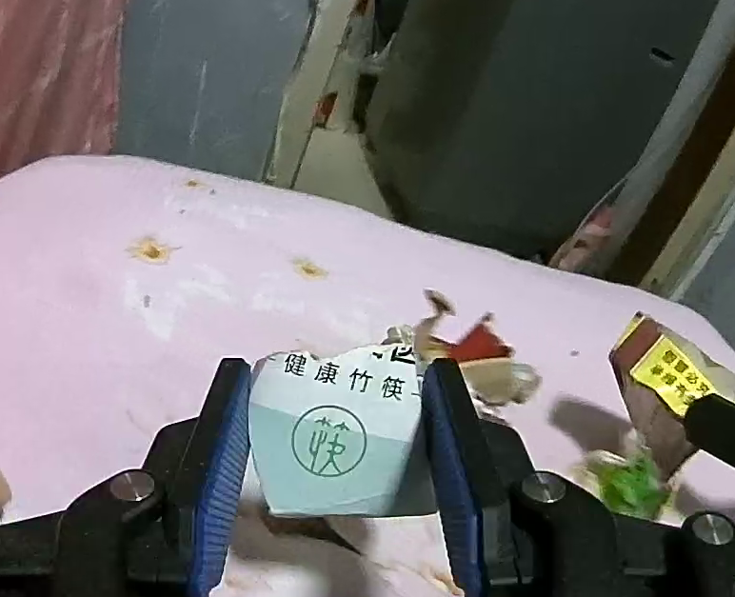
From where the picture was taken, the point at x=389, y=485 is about 0.112 m away.
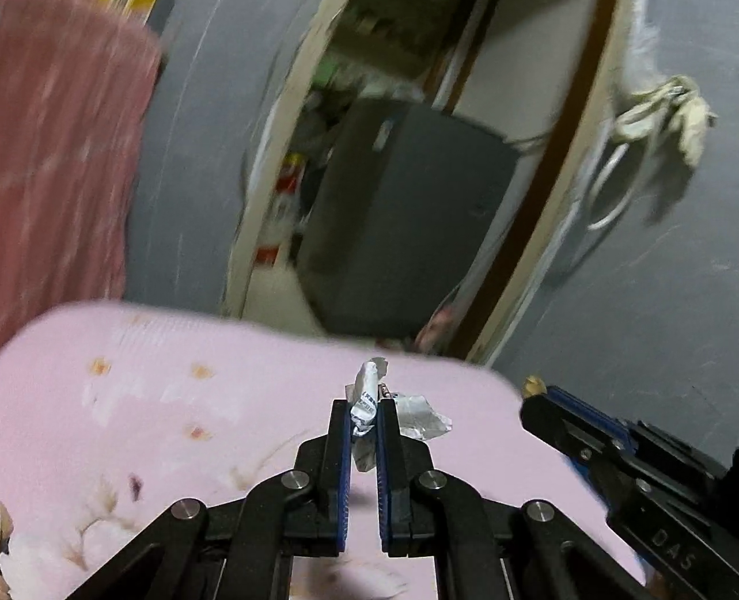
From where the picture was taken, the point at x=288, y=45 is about 0.463 m away.
